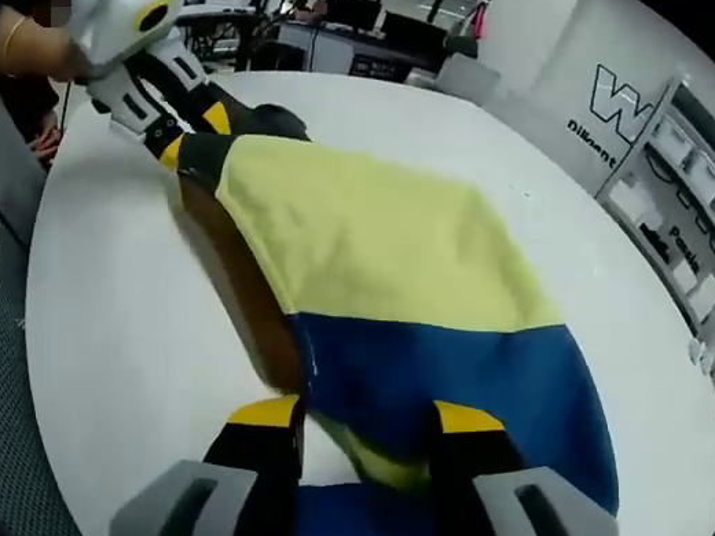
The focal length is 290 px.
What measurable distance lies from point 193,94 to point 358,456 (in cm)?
25.9

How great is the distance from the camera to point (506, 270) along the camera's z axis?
14.7cm

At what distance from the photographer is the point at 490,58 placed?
177.4 centimetres

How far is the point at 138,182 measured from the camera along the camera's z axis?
177 mm

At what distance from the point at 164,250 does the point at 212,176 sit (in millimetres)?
55

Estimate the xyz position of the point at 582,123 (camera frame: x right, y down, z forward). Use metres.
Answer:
(1.858, -1.209, 1.637)

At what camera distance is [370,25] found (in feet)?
7.094

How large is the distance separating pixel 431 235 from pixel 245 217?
9.7cm

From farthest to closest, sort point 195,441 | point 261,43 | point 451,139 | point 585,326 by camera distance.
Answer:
point 261,43 → point 451,139 → point 585,326 → point 195,441

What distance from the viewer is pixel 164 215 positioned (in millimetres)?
165

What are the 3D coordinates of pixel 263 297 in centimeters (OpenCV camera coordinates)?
(-5.1, 1.6, 15.2)

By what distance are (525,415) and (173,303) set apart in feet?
0.632

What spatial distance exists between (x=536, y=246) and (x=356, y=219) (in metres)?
0.258

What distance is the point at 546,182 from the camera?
52.4 centimetres

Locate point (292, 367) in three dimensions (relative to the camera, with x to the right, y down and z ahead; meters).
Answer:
(-0.031, 0.048, 0.132)

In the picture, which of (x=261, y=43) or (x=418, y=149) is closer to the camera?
(x=418, y=149)

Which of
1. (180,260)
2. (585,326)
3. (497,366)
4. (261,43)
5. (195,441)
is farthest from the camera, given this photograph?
(261,43)

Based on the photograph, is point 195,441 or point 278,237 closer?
point 195,441

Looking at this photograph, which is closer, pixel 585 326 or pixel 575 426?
pixel 575 426

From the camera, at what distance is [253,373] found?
0.124 metres

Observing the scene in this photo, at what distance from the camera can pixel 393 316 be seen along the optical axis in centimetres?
12.4

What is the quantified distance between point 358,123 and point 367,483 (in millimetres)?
392

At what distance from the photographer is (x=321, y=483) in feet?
0.325
